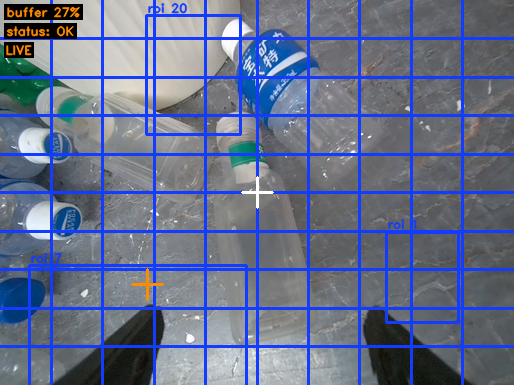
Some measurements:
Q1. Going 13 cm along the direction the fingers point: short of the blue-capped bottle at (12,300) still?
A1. No.

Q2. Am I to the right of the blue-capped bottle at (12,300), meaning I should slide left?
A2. Yes.

